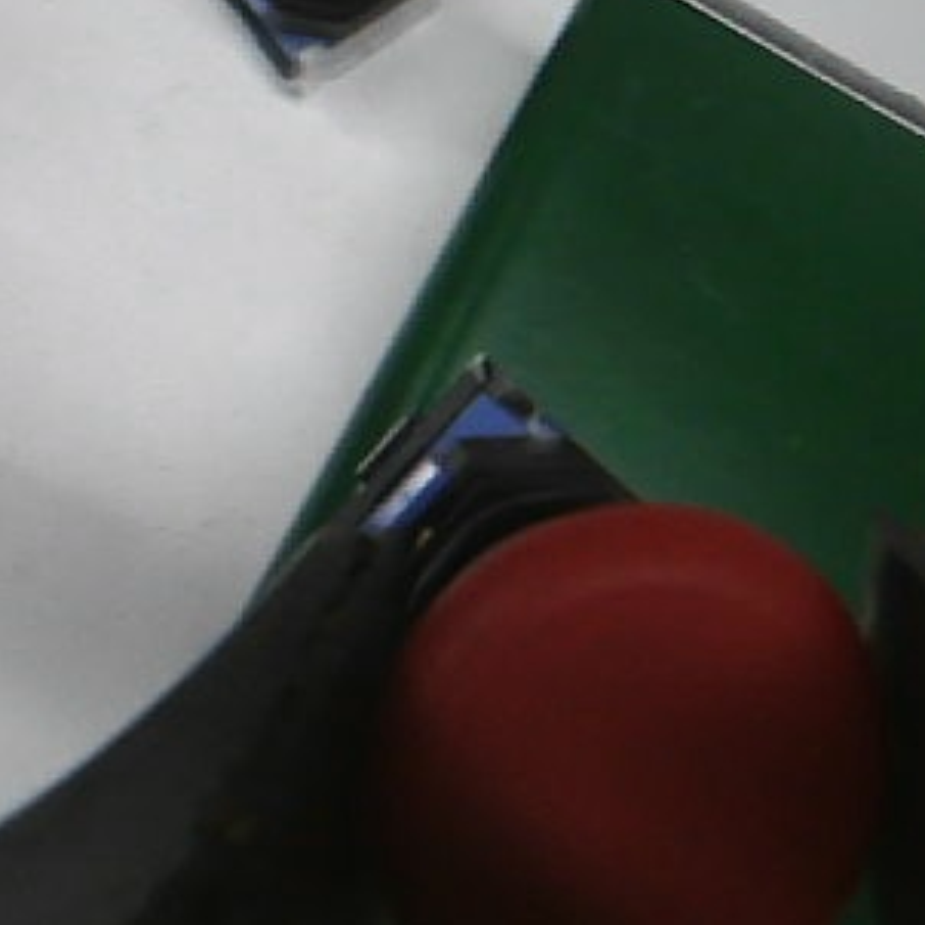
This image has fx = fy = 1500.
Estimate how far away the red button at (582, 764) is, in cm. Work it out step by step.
True size ≈ 3.6 cm
Endpoints: (380, 730), (872, 815)
Size in the image = √((872 - 380)² + (815 - 730)²) = 499 px
Depth = focal length × true size / size in the image = 1500 × 3.6 / 499 = 10.8 cm
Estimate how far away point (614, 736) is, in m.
0.104
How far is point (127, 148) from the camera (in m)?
0.286
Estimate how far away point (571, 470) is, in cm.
14.3
